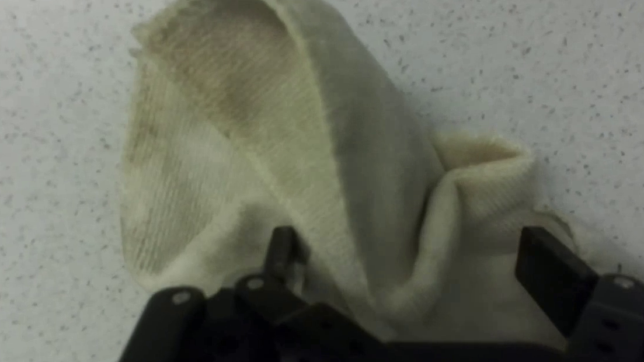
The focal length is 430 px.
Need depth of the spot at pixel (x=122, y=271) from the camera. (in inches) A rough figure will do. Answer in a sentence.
Along the camera's viewing axis, the spot at pixel (x=122, y=271) is 7 in out.
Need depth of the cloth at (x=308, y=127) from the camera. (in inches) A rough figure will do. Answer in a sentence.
Along the camera's viewing axis, the cloth at (x=308, y=127) is 5 in out.
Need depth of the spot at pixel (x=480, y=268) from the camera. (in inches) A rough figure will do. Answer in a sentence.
Along the camera's viewing axis, the spot at pixel (x=480, y=268) is 6 in out.
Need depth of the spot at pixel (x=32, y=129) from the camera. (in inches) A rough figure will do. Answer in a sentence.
Along the camera's viewing axis, the spot at pixel (x=32, y=129) is 7 in out.
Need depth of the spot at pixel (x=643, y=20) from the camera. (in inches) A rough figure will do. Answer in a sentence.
Along the camera's viewing axis, the spot at pixel (x=643, y=20) is 7 in out.
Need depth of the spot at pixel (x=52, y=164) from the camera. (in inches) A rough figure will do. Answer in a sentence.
Along the camera's viewing axis, the spot at pixel (x=52, y=164) is 7 in out.
